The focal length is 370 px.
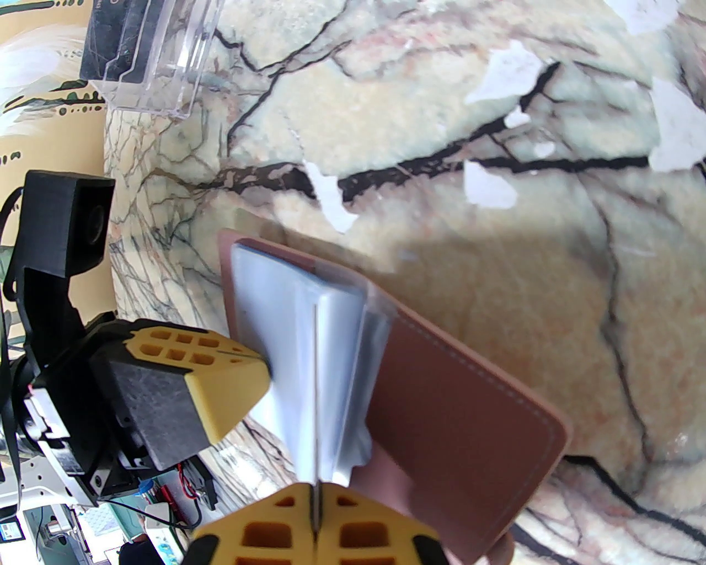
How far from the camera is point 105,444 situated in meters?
0.14

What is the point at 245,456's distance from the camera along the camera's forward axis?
238mm

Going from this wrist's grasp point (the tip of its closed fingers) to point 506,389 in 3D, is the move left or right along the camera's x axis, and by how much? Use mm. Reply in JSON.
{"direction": "right", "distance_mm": 43}

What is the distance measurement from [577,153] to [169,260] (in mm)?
270

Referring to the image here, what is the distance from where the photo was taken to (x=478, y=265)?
0.09 metres

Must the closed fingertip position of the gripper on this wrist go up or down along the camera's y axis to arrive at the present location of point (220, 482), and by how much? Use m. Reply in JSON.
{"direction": "down", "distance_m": 0.140}

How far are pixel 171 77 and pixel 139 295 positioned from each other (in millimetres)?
245

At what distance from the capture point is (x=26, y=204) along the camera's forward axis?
4.35 inches

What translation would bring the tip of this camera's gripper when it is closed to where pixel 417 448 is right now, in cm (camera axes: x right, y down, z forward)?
(2.7, -0.1, 0.9)

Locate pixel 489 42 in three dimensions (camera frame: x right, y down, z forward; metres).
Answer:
(0.043, -0.061, 0.069)

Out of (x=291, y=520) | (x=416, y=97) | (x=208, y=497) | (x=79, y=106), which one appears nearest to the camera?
(x=291, y=520)

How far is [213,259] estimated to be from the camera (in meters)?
0.20

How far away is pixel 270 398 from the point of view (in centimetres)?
16.1

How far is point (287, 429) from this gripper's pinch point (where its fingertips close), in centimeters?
6.5

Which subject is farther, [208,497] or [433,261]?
[208,497]

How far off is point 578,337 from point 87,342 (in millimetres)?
177

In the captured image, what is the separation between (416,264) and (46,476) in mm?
407

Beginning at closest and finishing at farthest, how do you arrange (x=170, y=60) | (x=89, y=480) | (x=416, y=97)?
(x=416, y=97)
(x=89, y=480)
(x=170, y=60)

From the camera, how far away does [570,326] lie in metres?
0.07

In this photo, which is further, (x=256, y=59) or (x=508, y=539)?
(x=256, y=59)

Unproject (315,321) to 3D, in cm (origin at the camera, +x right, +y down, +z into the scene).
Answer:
(-0.1, 1.1, 11.4)

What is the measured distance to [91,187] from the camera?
127mm

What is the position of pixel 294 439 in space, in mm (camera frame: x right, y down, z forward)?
(-10, 64, 145)

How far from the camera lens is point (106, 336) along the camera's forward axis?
0.15 meters

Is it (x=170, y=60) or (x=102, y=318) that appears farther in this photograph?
(x=170, y=60)

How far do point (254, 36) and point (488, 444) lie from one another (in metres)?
0.18
